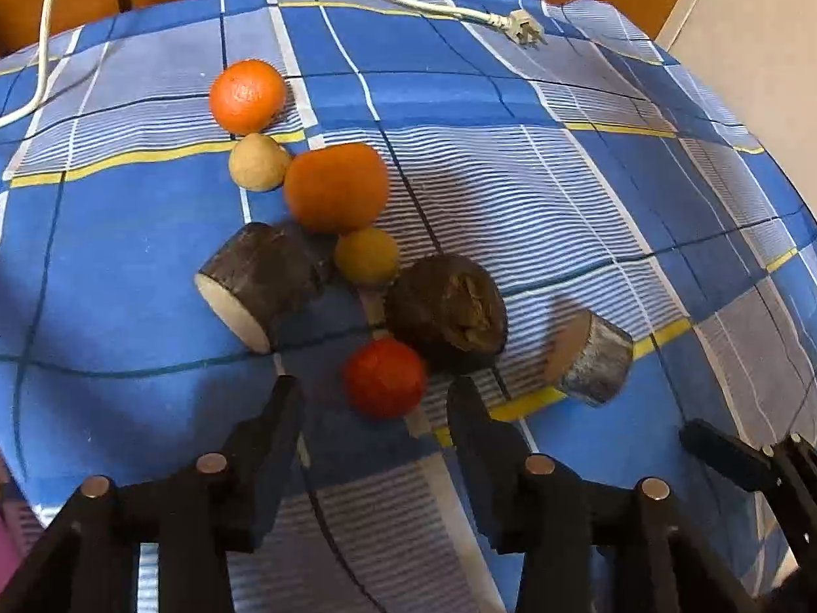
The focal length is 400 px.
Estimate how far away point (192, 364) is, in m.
0.13
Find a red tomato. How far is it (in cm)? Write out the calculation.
Pixel: (385, 377)
Edges: (350, 401), (420, 358)
Apparent size = √((420 - 350)² + (401 - 358)²) = 82 px
Actual size ≈ 2.5 cm
Depth = focal length × actual size / apparent size = 400 × 2.5 / 82 = 12.2 cm
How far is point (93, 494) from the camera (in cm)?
6.0
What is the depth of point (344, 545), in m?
0.10
